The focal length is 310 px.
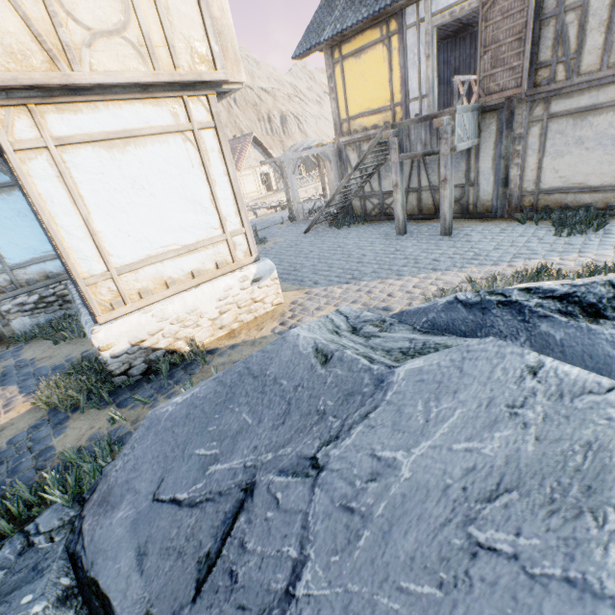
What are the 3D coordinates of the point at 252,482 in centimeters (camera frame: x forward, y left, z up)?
(185, 33, -105)

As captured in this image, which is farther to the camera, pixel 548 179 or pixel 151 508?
pixel 548 179

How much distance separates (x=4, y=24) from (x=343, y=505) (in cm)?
569

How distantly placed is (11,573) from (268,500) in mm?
2502

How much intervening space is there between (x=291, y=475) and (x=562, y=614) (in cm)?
117

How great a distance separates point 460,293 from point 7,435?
607 cm

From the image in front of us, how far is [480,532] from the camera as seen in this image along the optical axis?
1241 millimetres

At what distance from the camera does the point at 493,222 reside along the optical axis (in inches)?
350

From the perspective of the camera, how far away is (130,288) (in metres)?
4.90

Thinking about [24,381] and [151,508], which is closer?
[151,508]

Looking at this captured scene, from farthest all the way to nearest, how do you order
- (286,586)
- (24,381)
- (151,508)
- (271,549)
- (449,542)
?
(24,381), (151,508), (271,549), (286,586), (449,542)

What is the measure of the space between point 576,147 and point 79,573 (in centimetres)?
1126

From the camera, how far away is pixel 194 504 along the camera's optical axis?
6.51 ft

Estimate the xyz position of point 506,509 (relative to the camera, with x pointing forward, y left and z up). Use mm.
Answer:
(1237, -802, -814)

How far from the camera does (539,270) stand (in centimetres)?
521

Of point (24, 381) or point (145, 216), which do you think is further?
point (24, 381)

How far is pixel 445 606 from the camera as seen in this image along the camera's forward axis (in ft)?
3.95

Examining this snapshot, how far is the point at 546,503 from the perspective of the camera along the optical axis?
1.20 metres

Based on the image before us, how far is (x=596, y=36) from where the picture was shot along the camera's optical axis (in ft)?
21.3

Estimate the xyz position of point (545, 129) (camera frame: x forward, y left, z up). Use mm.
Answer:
(7621, -5894, 4418)

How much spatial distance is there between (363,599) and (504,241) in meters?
8.01

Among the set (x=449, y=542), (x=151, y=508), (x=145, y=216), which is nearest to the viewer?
(x=449, y=542)

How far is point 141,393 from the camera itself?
4.63 m
